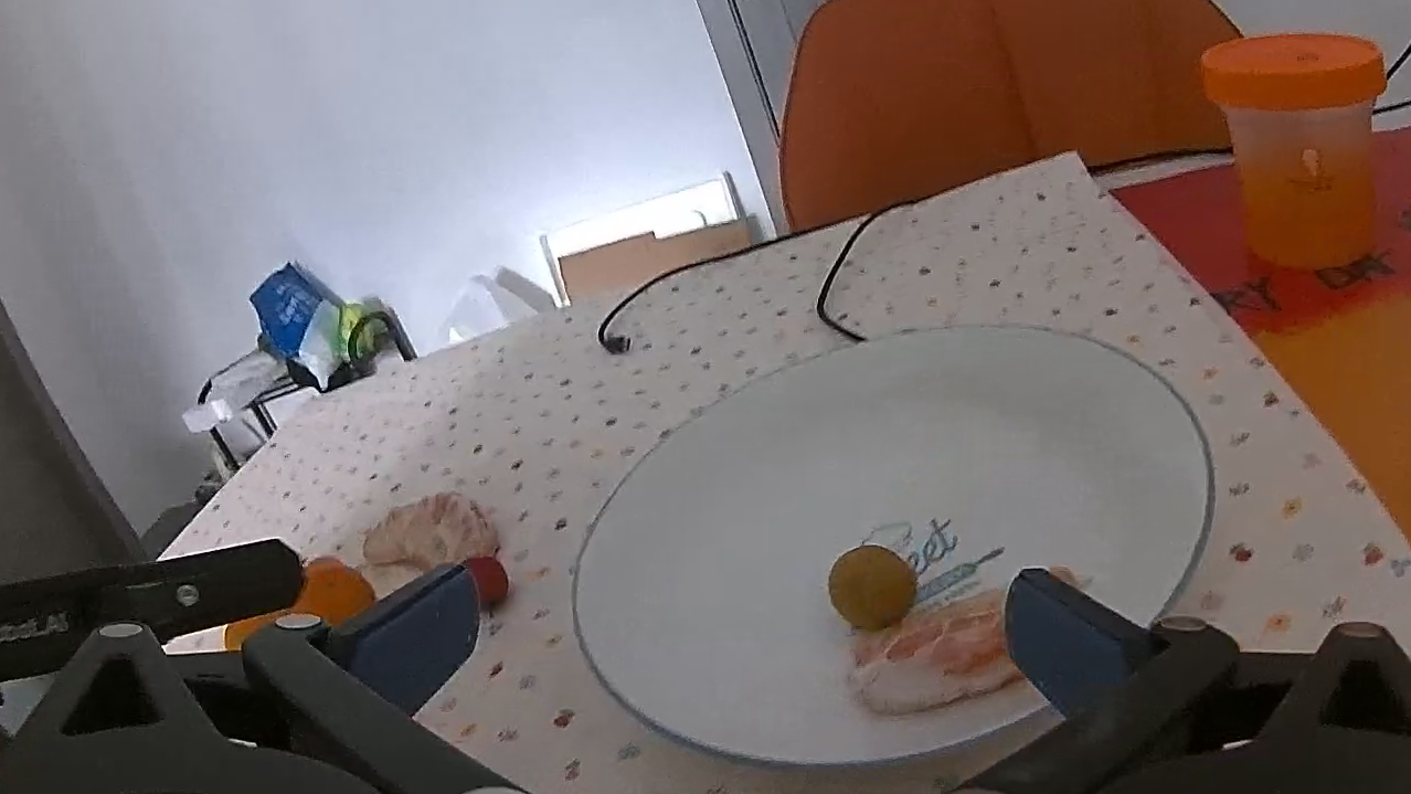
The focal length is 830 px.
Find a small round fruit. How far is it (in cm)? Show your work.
Location: (870, 585)
Edges: (841, 618), (902, 557)
Apparent size = sqrt((902 - 841)^2 + (618 - 557)^2) = 86 px
True size: about 2.7 cm
Depth = focal length * true size / apparent size = 830 * 2.7 / 86 = 26.1 cm
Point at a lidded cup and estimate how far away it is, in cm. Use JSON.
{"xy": [1295, 149], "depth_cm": 32.2}
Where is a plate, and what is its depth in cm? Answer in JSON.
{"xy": [1102, 420], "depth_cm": 26.9}
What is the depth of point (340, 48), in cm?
171.8
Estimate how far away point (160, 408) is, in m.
2.245
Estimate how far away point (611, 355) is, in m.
0.536
